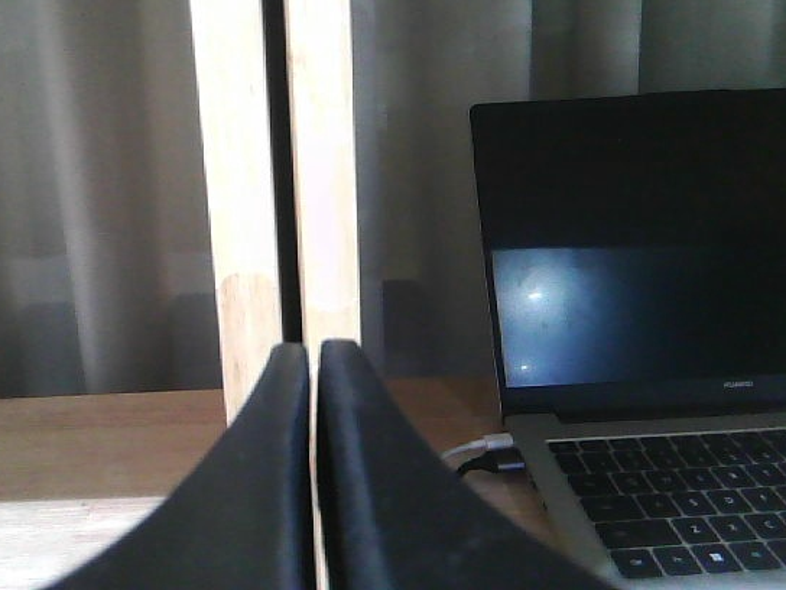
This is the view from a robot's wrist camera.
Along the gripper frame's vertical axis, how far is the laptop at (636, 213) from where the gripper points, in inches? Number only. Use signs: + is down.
+4
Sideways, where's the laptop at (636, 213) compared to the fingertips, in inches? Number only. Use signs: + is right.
+9
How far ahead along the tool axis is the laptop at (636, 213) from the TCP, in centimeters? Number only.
34
